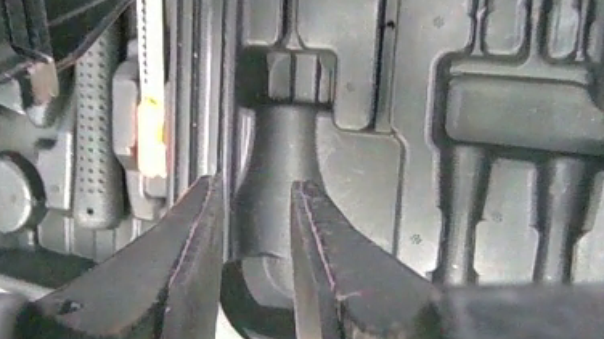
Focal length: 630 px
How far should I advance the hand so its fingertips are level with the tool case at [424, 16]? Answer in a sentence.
The forward offset of the tool case at [424, 16] from the gripper's fingertips along the gripper's pointing direction is 7.3cm.
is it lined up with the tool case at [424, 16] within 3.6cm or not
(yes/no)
No.
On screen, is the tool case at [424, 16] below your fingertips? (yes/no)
No.
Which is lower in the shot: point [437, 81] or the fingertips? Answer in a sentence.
The fingertips are lower in the shot.
